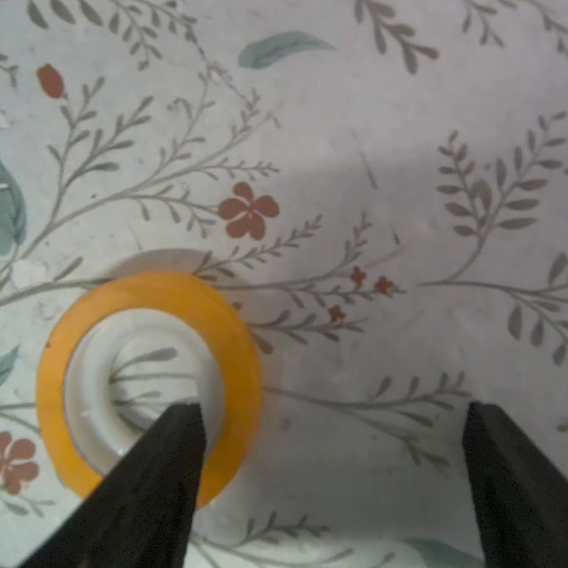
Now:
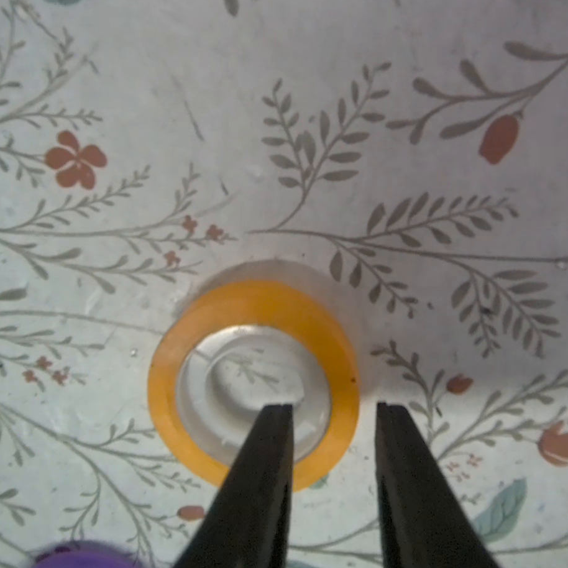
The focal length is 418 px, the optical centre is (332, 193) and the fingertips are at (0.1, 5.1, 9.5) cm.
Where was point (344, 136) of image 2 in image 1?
[521, 183]
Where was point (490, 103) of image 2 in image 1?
out of view
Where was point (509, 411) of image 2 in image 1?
out of view
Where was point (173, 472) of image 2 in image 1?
out of view
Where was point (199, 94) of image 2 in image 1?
[376, 145]
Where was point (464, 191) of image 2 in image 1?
out of view
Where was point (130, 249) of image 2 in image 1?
[293, 303]
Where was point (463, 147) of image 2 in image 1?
out of view
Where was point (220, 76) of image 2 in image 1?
[398, 128]
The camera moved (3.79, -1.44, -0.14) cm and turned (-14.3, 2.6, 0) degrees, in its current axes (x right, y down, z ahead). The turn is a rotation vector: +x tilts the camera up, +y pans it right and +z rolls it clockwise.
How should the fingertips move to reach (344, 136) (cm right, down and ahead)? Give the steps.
In image 1: (521, 183)
Lens distortion: small
With the camera's turn undone = (521, 183) rotated by (14.3, -2.6, 0) degrees = (505, 77)
Disparity in x = 505 - 344 = 161 px
Pixels from centre = 505 - 332 = 173 px
Depth = (focal length * move right - pixels from centre * move ahead) / disparity = (418 * 3.79 - 173 * (-0.14)) / 161 = (1584.22 - (-24.22)) / 161 = 1608.44 / 161 = 10.0 cm
Right of the camera = (x - centre x) * depth / focal length = (344 - 332) * 10.0 / 418 = 0.3 cm
Down from the camera = (y - centre y) * depth / focal length = (136 - 193) * 10.0 / 418 = -1.4 cm
From the fingertips = (right, down, depth) - fingertips = (0.3, -1.4, 10.0) - (0.1, 5.1, 9.5) = (0.2, -6.5, 0.5) cm
Between the fingers? no
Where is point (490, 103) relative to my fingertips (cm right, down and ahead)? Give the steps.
In image 1: out of view, so can't triangulate
Estimated depth ≈ 9.6 cm
Right of the camera ≈ 3.7 cm
Down from the camera ≈ -1.9 cm
From the fingertips = (right, down, depth) - fingertips = (3.7, -1.9, 9.6) - (0.1, 5.1, 9.5) = (3.6, -7.0, 0.1) cm
Between the fingers? no
